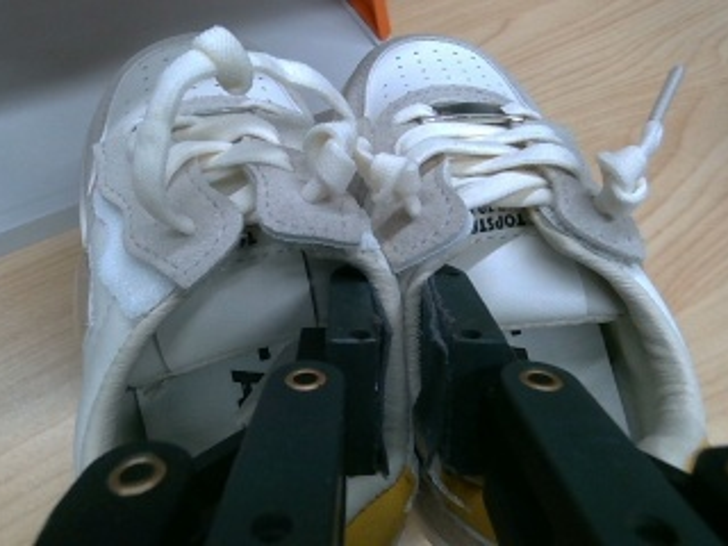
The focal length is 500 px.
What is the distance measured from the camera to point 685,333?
8.14 inches

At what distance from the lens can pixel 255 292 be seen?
0.092 meters

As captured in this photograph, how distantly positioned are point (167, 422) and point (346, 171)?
61 mm

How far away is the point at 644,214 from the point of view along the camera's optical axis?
9.15 inches

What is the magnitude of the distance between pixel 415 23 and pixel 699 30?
0.173 metres

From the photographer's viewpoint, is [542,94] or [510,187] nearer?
[510,187]

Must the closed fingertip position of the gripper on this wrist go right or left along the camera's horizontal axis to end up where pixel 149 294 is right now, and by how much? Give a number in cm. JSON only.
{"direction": "left", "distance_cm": 4.0}

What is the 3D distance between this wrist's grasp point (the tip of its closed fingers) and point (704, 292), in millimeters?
175

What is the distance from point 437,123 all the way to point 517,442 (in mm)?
67

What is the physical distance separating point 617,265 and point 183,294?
81 mm

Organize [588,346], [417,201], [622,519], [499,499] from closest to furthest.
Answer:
1. [622,519]
2. [499,499]
3. [417,201]
4. [588,346]

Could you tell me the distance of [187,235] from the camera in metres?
0.079

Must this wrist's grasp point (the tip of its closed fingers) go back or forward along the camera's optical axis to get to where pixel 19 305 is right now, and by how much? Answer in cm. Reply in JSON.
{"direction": "forward", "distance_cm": 6.9}

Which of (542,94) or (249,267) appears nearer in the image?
(249,267)

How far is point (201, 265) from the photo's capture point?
0.078 meters

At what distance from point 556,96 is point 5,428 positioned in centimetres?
28.4

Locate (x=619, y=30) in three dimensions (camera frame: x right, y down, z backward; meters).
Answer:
(0.150, -0.142, -0.293)

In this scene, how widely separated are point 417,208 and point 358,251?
15 mm

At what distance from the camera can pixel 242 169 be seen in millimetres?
90

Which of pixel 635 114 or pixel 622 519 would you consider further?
pixel 635 114

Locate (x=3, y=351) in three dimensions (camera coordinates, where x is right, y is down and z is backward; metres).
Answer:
(-0.132, 0.029, -0.174)

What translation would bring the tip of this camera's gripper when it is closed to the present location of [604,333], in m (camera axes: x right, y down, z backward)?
(0.050, 0.006, -0.001)

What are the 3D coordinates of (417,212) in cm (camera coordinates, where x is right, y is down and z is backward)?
(1.0, -1.1, -9.4)

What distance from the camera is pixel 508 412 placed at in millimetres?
67

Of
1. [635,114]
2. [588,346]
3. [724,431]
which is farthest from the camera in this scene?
[635,114]

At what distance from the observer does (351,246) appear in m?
0.088

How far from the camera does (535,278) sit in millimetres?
103
